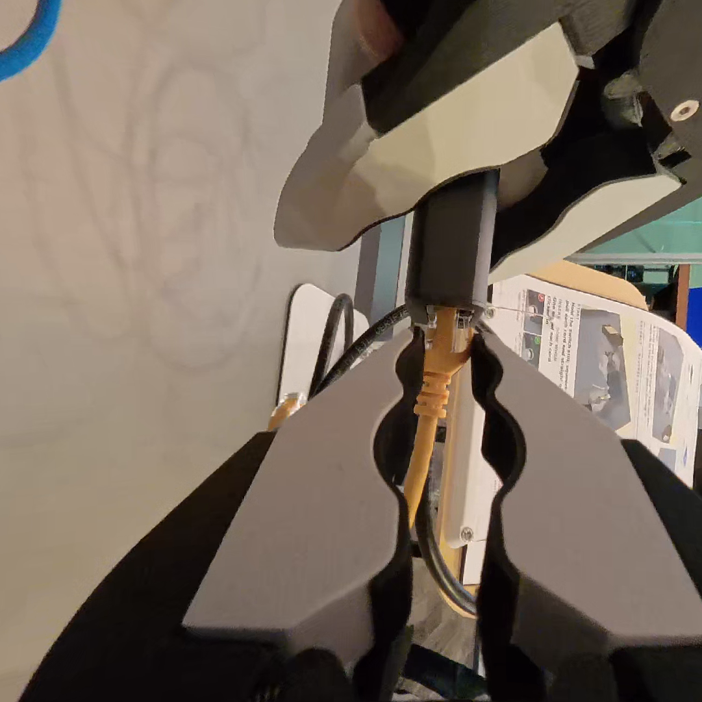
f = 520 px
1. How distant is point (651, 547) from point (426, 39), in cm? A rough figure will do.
9 cm
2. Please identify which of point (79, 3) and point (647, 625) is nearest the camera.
Point (647, 625)
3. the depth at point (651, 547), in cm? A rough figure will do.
7 cm
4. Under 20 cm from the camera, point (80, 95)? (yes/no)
No
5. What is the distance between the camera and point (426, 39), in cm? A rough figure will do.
10 cm
